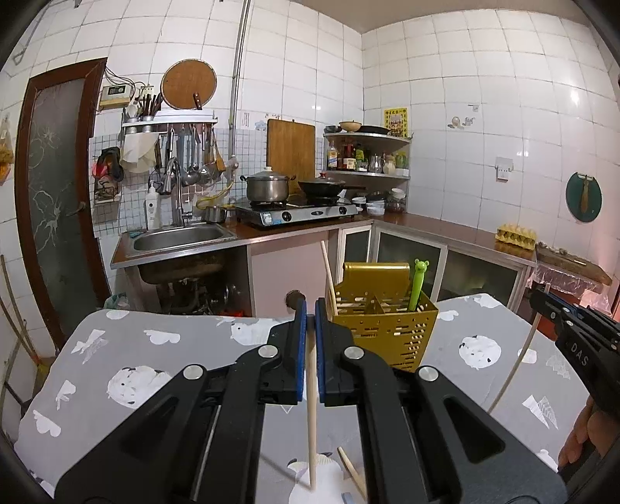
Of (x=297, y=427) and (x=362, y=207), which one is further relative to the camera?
(x=362, y=207)

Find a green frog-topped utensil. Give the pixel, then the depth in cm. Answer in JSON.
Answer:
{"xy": [417, 283], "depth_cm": 34.7}

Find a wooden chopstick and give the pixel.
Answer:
(311, 407)

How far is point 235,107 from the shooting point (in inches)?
52.77

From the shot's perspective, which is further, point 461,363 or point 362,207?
point 362,207

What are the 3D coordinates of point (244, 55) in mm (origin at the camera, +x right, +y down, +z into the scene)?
(-466, -1361, 1249)

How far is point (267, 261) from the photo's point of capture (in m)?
1.19

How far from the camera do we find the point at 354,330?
293 millimetres

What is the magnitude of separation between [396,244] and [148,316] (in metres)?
1.43

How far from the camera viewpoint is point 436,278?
4.232ft

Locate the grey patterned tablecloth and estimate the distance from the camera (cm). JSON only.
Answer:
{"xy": [155, 368], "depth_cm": 29.3}

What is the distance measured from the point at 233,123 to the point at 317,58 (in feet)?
3.38

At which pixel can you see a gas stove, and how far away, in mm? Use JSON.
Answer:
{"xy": [298, 211], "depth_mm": 1285}

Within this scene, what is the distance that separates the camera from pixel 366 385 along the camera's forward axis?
58 millimetres

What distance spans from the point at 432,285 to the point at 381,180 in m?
1.14

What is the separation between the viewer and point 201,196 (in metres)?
1.36

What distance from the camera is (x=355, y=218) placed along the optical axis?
1.57 m

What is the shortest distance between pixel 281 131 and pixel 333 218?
76.4 cm

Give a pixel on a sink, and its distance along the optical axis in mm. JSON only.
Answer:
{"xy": [178, 237], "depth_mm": 1058}

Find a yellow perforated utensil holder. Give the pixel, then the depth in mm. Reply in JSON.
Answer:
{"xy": [384, 322], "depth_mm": 290}

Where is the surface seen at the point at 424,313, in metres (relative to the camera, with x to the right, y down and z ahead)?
(0.155, 0.090, 0.289)

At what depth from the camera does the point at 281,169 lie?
1686 mm

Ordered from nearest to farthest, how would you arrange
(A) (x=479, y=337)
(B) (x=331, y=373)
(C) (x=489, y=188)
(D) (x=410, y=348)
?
(B) (x=331, y=373)
(D) (x=410, y=348)
(A) (x=479, y=337)
(C) (x=489, y=188)
